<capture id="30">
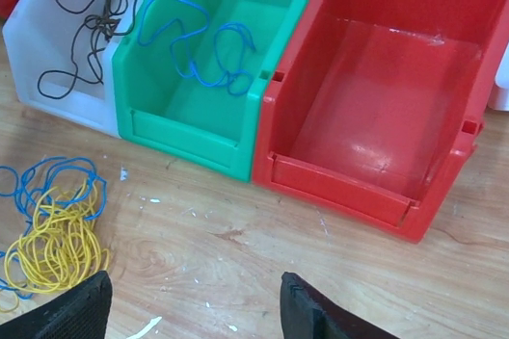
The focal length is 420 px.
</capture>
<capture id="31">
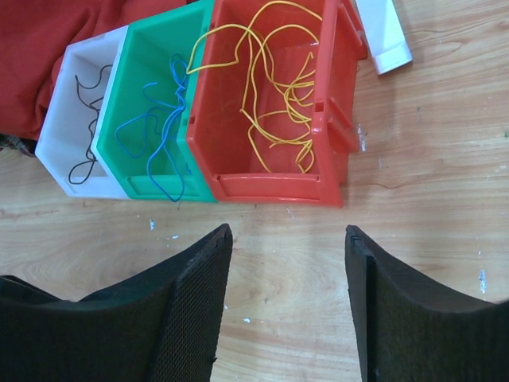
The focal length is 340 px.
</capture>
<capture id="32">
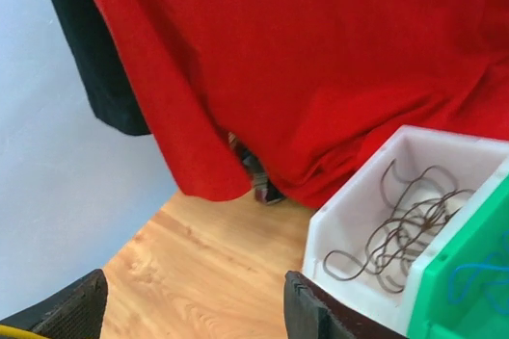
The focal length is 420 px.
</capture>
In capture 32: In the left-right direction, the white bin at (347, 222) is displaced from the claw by 13.7 cm right.
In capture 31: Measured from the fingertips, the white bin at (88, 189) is 34.2 cm away.
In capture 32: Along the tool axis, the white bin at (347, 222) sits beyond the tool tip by 18.6 cm.
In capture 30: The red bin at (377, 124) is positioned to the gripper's right.
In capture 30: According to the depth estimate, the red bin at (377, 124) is 31.6 cm from the camera.
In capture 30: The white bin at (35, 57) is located 32.3 cm from the end effector's fingertips.
